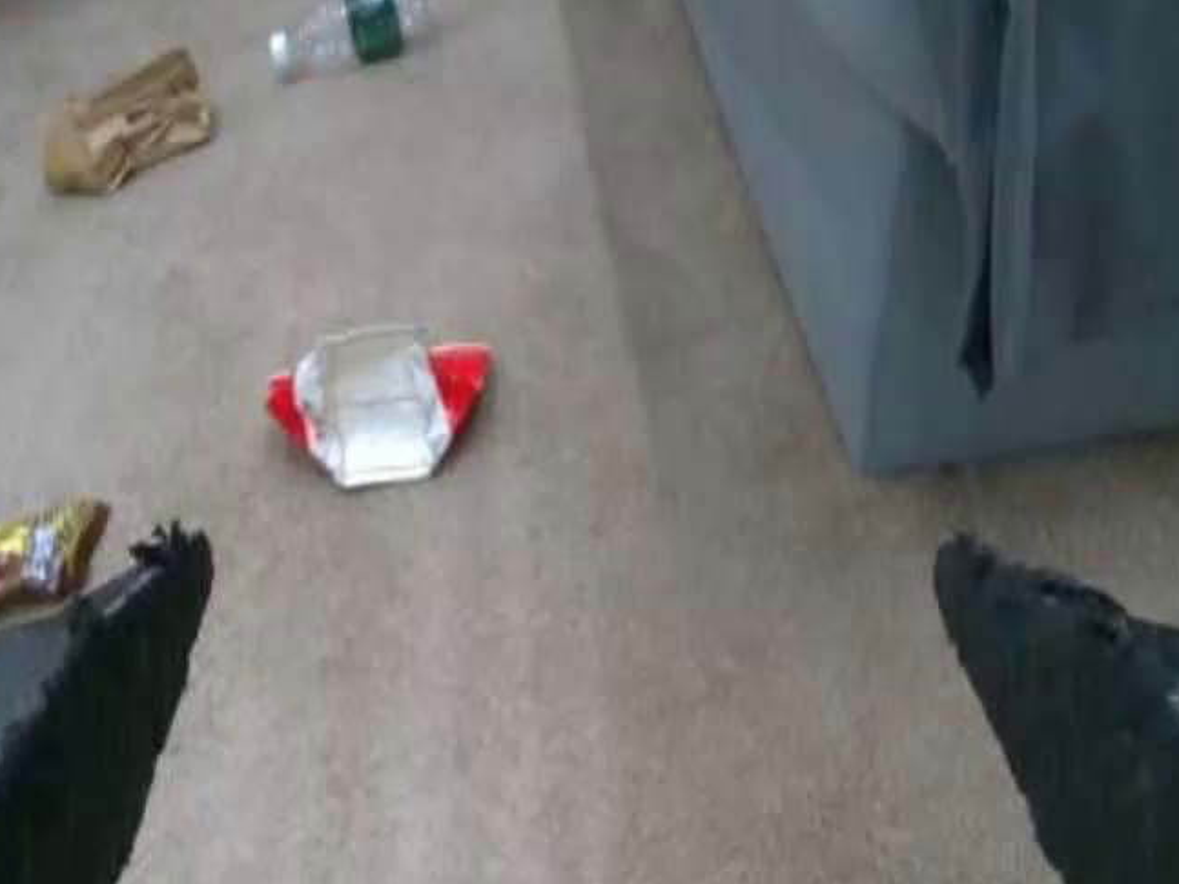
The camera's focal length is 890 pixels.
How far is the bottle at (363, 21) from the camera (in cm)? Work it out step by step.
Real size ≈ 17.8 cm
Opposite edges: (271, 53), (425, 1)
Apparent size = sqrt((425 - 271)^2 + (53 - 1)^2) = 163 px
Distance = focal length * real size / apparent size = 890 * 17.8 / 163 = 97.2 cm
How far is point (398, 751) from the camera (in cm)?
48.3
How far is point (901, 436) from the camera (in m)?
0.51
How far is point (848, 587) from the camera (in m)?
0.49
